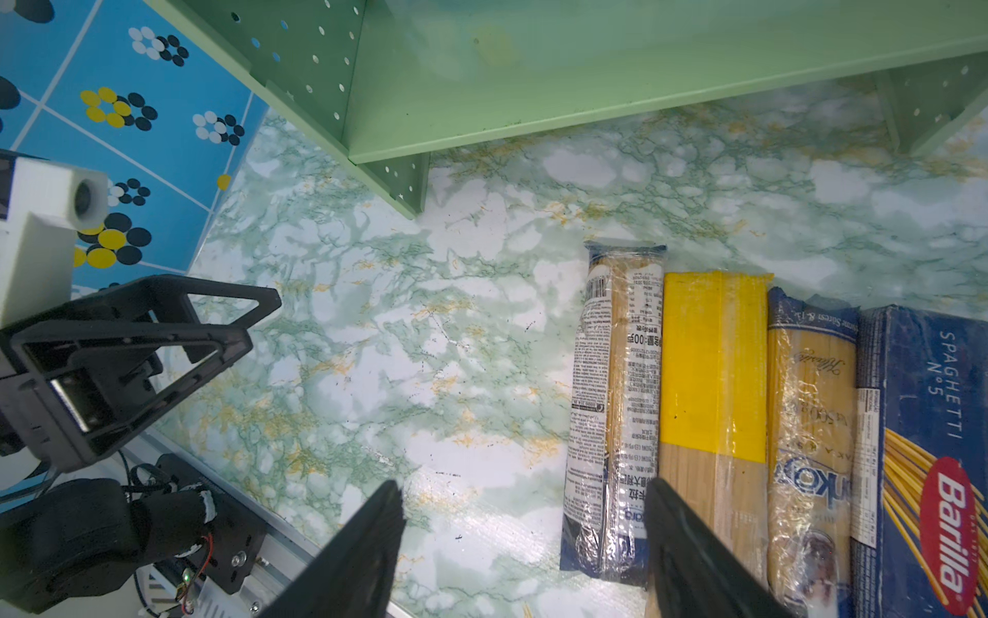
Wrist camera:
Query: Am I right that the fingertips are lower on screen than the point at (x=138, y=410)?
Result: yes
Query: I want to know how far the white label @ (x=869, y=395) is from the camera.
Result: 25.0 cm
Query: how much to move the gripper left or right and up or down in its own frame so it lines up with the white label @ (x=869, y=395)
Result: right by 25.7 cm, then down by 8.1 cm
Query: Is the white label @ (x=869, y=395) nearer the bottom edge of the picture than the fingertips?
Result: no
